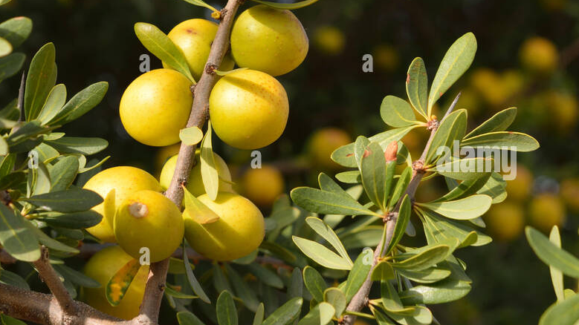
What does the yellow argan fruit near (116,194) measure lengthwise? Reply in plain English.
=> It comes to about 25 mm.
